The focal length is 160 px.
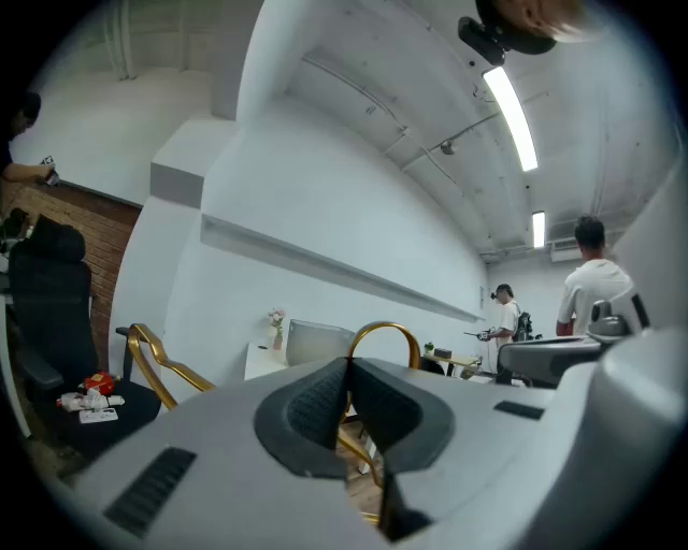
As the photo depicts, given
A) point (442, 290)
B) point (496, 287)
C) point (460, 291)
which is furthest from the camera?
point (496, 287)

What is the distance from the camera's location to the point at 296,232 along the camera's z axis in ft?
3.598

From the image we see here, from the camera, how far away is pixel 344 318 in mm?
1398

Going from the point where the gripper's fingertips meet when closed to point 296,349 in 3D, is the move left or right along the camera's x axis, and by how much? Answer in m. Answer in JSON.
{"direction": "left", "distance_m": 0.276}

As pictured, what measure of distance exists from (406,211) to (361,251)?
38.73 inches

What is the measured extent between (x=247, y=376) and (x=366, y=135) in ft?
8.151

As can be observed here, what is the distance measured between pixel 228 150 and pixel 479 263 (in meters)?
5.087

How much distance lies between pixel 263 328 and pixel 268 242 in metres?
0.623

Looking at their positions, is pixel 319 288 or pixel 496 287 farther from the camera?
pixel 496 287

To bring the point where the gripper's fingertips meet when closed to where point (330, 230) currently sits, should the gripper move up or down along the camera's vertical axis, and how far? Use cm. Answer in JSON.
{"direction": "up", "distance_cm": 40.4}

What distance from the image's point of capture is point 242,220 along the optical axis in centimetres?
90.7

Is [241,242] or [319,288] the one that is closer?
[241,242]

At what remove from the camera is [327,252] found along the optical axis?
1210mm

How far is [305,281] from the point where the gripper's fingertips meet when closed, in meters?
1.192

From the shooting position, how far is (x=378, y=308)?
163.2cm

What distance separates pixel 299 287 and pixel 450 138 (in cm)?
223.8

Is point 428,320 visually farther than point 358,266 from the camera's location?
Yes

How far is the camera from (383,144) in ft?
5.557

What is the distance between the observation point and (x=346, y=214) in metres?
1.356

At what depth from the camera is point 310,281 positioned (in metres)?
1.276

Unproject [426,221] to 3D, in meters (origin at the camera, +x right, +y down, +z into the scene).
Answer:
(1.144, -0.752, 2.101)

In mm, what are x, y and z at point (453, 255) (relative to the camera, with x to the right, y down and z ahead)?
(1858, -339, 2493)

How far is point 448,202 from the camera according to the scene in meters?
2.348

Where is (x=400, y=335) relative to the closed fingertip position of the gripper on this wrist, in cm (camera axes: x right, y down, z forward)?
(62.2, 65.0, 163.5)

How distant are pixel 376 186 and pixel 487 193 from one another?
2.134 meters

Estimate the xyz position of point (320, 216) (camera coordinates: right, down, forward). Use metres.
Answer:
(-0.193, -0.457, 1.217)

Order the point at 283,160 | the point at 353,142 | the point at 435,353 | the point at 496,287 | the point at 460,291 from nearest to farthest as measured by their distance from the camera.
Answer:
the point at 283,160
the point at 353,142
the point at 435,353
the point at 460,291
the point at 496,287
